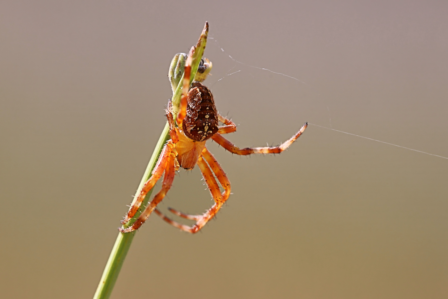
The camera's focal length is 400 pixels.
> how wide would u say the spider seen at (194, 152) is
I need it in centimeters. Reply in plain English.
Something like 1.4 centimeters.
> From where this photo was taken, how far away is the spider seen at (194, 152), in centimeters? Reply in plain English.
Close to 5.4 centimeters.
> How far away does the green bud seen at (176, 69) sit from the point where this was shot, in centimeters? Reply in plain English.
That's 4.0 centimeters.
